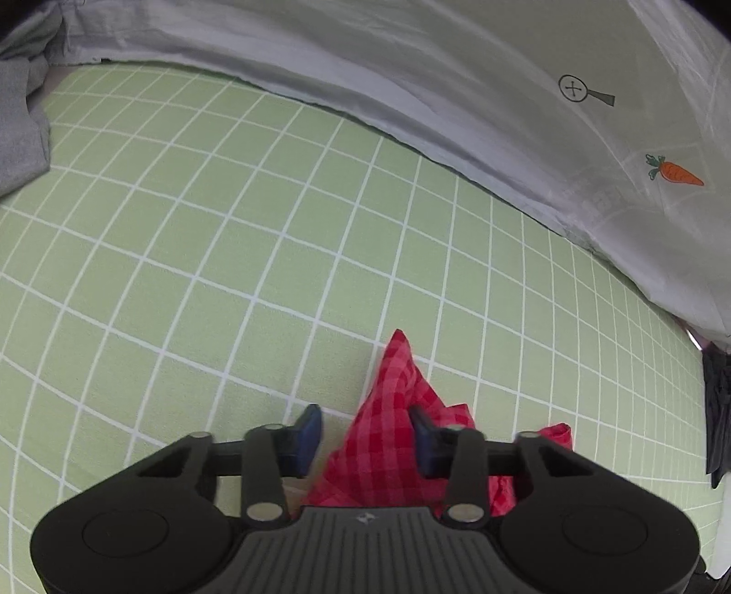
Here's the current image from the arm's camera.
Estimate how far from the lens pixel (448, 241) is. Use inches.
9.8 inches.
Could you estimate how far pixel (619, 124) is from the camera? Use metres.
0.194 metres.
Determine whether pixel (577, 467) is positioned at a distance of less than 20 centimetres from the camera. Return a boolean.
True
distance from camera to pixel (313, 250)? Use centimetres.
20.9 centimetres.
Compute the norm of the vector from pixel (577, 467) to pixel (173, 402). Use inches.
7.0 inches.
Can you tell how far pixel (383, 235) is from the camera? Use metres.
0.231 metres.
